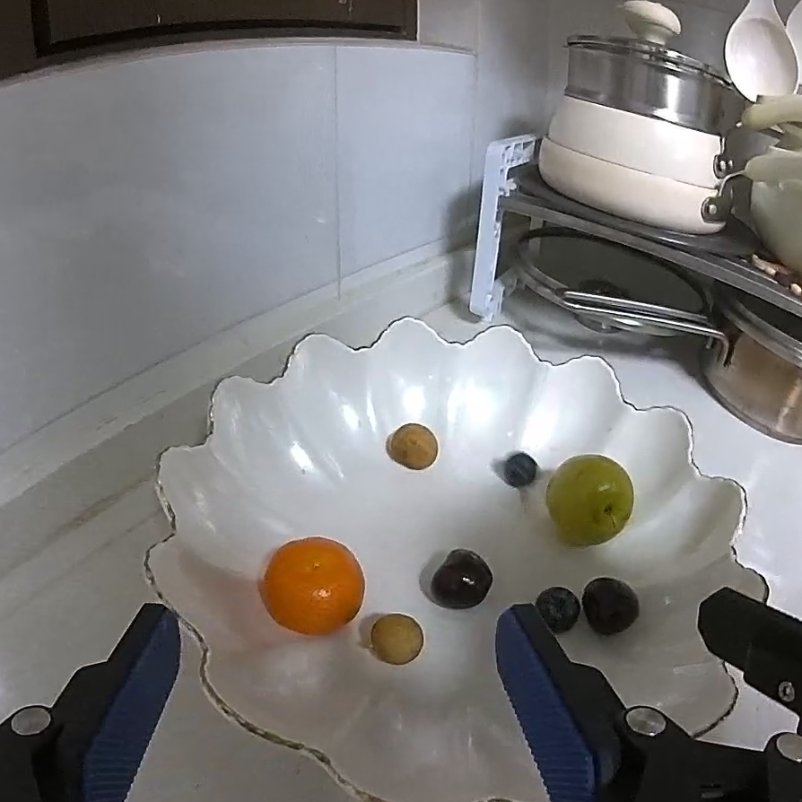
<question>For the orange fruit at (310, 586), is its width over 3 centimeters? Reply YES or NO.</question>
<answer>YES</answer>
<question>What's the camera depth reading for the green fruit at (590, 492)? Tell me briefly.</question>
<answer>25.8 centimeters, roughly.</answer>
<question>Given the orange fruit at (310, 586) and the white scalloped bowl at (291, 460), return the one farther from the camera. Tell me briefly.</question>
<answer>The white scalloped bowl sits farther back.</answer>
